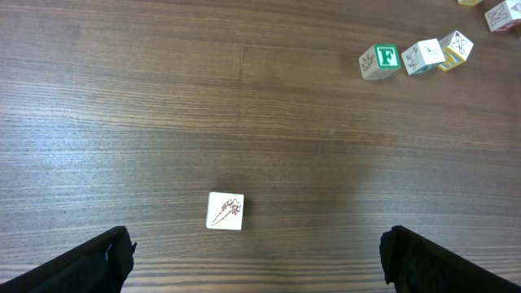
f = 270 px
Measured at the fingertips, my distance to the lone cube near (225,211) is 13.3 cm.
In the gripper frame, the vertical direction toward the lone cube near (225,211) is down.
